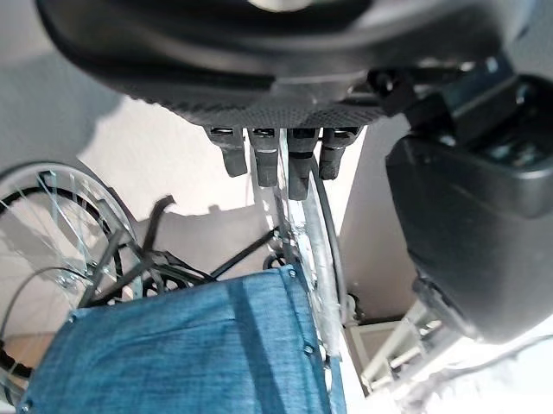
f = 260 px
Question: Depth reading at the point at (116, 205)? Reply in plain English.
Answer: Maybe 75.5 cm.

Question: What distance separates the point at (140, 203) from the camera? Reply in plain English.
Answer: 76.7 cm, roughly.

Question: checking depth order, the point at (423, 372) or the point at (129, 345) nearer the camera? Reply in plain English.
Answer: The point at (129, 345), by the look of it.

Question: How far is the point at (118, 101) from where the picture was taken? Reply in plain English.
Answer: The depth is 59.5 cm.

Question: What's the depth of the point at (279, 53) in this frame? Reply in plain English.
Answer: Roughly 4.7 cm from the viewpoint.

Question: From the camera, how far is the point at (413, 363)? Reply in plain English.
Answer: Depth: 57.3 cm.

